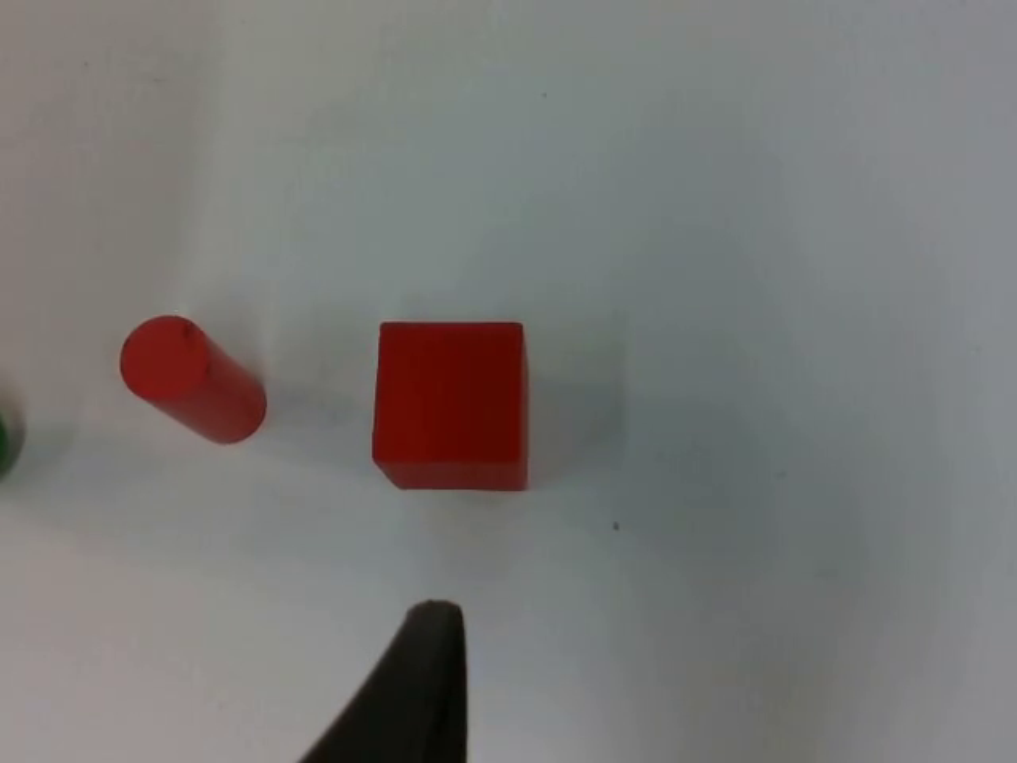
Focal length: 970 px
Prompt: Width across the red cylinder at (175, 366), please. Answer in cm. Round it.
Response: A gripper closing on the red cylinder at (175, 366) needs an opening of about 3 cm.

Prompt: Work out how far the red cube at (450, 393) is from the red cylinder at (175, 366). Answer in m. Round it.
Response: distance from the red cube at (450, 393) to the red cylinder at (175, 366) is roughly 0.09 m

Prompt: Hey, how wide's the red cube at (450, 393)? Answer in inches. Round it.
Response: The width across the red cube at (450, 393) works out to 2 in.

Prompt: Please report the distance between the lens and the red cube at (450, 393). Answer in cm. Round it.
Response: The camera is separated from the red cube at (450, 393) by 31 cm.

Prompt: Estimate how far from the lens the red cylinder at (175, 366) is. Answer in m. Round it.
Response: The distance from the camera to the red cylinder at (175, 366) is 0.31 m.

